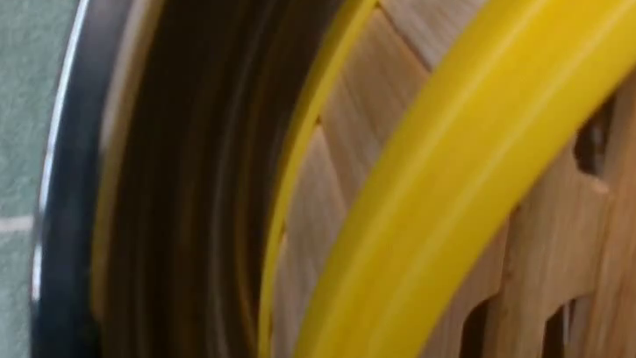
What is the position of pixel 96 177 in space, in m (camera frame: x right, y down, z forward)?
(-0.035, 0.000, 0.123)

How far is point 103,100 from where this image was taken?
4.71 inches

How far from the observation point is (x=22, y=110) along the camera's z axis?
0.501 ft

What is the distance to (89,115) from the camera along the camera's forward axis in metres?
0.12

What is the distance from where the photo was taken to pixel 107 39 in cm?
11.8

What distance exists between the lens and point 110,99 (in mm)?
120

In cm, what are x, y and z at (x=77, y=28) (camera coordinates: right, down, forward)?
(-3.5, -2.2, 11.6)

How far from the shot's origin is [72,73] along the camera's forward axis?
11.7cm

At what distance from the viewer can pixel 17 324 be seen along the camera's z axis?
162 mm

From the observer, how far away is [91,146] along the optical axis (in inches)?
4.80

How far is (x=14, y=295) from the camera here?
6.33 inches
